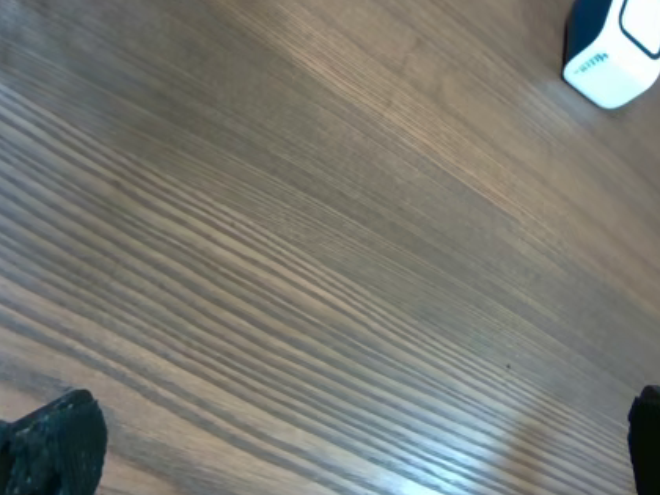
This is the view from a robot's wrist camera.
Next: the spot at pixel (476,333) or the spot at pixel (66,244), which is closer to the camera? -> the spot at pixel (66,244)
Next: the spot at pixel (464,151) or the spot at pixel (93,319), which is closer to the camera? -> the spot at pixel (93,319)
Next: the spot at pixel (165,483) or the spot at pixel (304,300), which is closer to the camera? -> the spot at pixel (165,483)
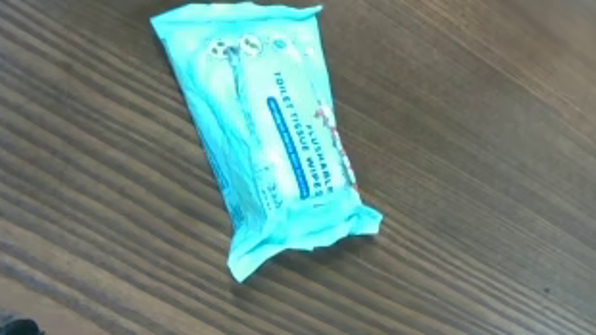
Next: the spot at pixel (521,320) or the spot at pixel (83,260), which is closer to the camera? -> the spot at pixel (83,260)
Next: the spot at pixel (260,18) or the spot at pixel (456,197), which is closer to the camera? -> the spot at pixel (260,18)
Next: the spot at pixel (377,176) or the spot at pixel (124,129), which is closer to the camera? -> the spot at pixel (124,129)
